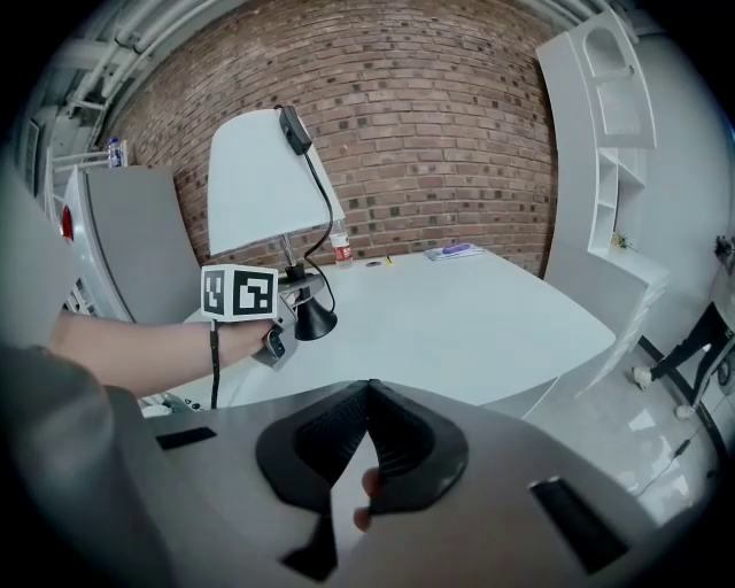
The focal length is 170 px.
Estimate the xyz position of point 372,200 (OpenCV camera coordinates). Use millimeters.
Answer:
(17, -409, 700)

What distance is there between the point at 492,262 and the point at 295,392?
64.5 cm

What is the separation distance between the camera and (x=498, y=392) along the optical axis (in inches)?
7.07

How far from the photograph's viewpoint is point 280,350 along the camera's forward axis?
24.1cm

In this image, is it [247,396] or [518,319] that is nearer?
[247,396]

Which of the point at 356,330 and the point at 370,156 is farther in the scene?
the point at 370,156

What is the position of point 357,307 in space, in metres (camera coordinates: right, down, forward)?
(-0.026, 0.030, 0.409)

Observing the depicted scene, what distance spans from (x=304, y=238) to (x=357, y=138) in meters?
0.500

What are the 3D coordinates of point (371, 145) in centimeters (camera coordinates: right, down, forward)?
(1.2, -61.6, 58.7)

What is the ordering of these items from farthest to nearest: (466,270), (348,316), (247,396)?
(466,270) > (348,316) > (247,396)

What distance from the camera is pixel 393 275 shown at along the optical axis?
52.9cm

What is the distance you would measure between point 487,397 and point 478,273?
376 mm

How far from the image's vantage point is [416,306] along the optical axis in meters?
0.377

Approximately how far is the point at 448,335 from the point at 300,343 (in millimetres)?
282

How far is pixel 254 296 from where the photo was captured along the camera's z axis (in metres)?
0.175

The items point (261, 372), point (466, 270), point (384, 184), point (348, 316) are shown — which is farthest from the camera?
point (384, 184)

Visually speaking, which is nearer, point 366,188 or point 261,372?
point 261,372

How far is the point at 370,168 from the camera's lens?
0.634 metres

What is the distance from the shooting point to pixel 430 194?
26.97 inches

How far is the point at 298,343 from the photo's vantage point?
328mm

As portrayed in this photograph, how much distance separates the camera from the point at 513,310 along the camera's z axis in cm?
29.8

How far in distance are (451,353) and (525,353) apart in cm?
12.4

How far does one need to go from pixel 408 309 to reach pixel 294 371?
0.837 feet
